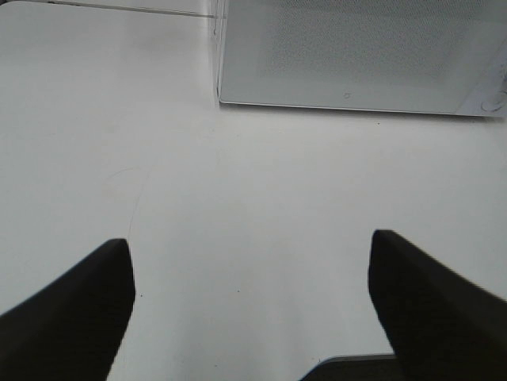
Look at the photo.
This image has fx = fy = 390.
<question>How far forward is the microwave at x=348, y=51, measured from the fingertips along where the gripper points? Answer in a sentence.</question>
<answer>Measured along the approach axis, the fingertips are short of the microwave at x=348, y=51 by 15.4in.</answer>
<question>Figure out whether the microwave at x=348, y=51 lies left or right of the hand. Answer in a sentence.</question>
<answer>The microwave at x=348, y=51 is positioned to the gripper's right.</answer>
